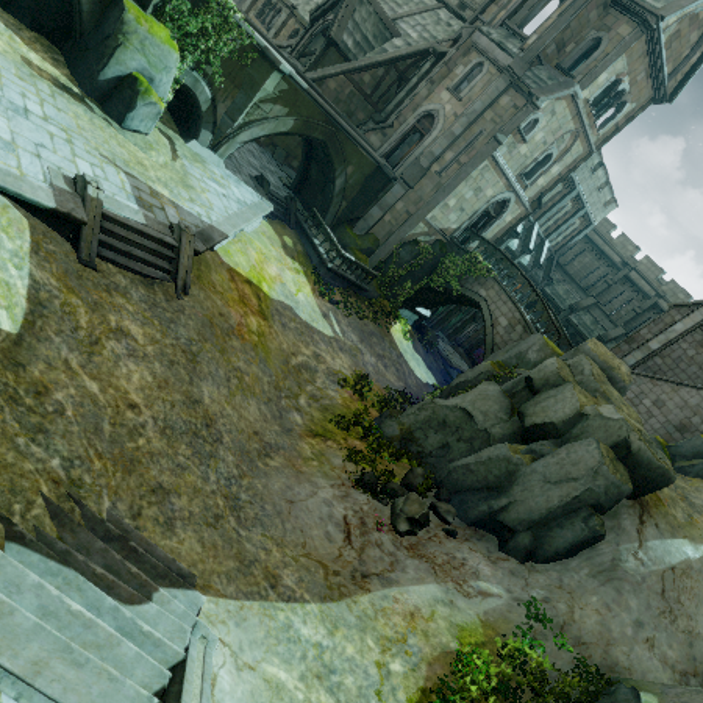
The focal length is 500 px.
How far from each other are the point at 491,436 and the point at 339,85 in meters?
25.4

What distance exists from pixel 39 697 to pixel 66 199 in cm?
1092

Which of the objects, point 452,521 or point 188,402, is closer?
point 188,402

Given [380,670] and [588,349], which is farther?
[588,349]

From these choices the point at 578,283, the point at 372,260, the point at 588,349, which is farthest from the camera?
the point at 578,283

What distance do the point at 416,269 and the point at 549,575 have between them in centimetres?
2100

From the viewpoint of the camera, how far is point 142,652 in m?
6.20

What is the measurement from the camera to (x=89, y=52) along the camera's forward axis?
56.5 ft

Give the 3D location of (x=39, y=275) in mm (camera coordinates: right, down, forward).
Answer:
(-6669, -1583, 10278)

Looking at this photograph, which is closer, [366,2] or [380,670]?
[380,670]

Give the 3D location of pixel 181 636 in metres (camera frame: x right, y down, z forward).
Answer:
(-2.62, 4.40, 7.10)

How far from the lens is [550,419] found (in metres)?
16.2

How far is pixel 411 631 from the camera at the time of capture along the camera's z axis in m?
10.8

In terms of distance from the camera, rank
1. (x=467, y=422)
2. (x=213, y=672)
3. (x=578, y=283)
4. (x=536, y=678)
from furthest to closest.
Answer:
(x=578, y=283), (x=467, y=422), (x=536, y=678), (x=213, y=672)

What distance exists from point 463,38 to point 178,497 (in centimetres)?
3000

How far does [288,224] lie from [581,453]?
19751mm

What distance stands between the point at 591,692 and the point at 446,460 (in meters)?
7.96

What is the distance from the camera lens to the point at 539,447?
1558 centimetres

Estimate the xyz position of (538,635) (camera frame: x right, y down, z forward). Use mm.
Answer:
(4451, 6874, 11887)

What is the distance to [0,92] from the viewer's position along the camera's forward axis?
42.9 feet

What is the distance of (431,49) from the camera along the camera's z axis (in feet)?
110

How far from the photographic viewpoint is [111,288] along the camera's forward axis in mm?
12401

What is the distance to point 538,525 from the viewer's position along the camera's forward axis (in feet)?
45.1
